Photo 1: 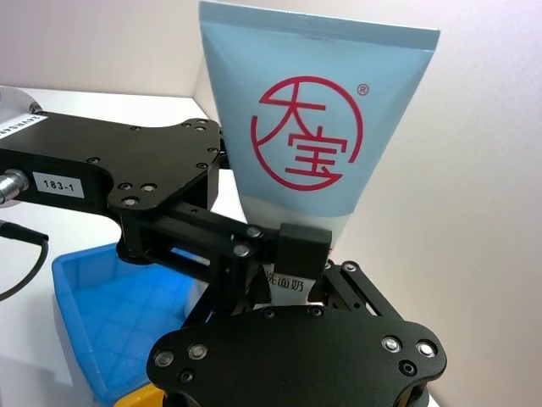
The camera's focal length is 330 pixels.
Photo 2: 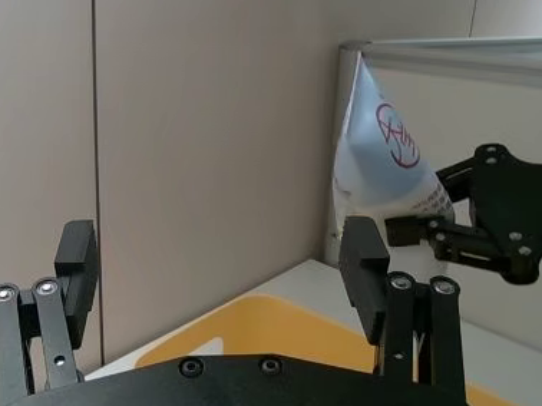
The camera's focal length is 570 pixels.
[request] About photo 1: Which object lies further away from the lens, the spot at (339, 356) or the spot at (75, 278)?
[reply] the spot at (75, 278)
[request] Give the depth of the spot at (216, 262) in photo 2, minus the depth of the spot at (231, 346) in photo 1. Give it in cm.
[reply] 67.4cm
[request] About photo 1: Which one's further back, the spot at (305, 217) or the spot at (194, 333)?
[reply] the spot at (305, 217)
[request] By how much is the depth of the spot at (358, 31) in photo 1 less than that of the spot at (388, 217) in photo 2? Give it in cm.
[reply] 21.9cm
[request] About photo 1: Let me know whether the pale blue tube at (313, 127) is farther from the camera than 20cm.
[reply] no
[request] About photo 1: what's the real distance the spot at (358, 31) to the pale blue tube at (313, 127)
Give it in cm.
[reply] 3.4cm
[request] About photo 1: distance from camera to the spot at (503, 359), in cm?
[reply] 41.8cm
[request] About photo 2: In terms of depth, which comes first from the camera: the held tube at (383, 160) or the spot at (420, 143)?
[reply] the held tube at (383, 160)
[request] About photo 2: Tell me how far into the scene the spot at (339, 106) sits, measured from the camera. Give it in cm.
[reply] 88.5cm
